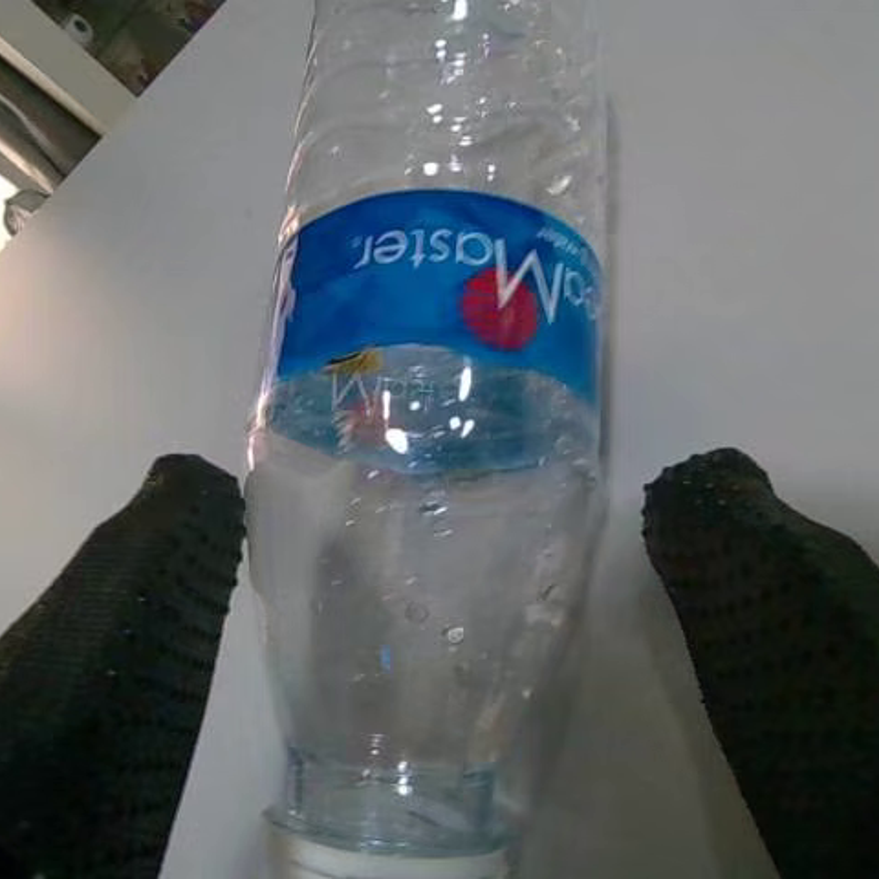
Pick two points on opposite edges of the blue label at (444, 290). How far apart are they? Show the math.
Actual size ≈ 4.7 cm
Edge pixels: (281, 277), (600, 303)
Size in the image = √((600 − 281)² + (303 − 277)²) = 320 px
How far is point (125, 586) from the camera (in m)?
0.07
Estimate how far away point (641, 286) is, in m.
0.13
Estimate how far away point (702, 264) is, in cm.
12.4
